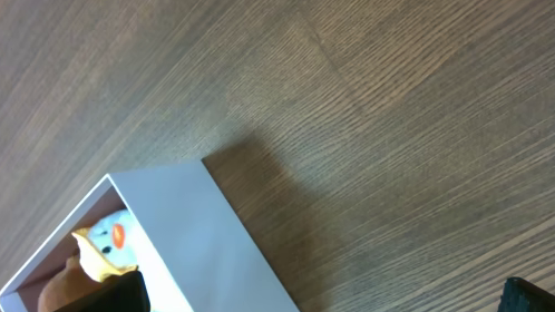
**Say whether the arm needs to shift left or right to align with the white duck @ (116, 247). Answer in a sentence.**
To reach the white duck @ (116, 247), the hand has to go left.

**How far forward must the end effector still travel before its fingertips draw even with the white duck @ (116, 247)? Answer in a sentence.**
Measured along the approach axis, the fingertips are short of the white duck @ (116, 247) by 5.8 inches.

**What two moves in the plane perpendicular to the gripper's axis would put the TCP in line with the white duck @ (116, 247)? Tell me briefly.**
You'd move 6.5 inches to the left and 4.1 inches down.

